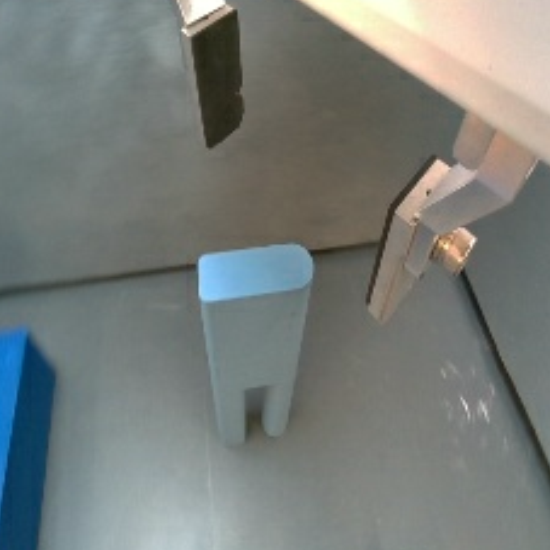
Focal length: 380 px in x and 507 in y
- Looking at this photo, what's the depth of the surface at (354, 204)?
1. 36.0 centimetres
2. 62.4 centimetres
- 1.
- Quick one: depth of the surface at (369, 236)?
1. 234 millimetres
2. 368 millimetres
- 2.
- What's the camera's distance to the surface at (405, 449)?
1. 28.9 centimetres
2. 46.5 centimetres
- 1.
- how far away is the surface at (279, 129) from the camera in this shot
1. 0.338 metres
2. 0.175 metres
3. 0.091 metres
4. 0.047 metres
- 1.
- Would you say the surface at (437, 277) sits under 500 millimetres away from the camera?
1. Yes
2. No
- 1.
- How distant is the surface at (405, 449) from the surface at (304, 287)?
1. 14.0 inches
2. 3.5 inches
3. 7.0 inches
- 3.
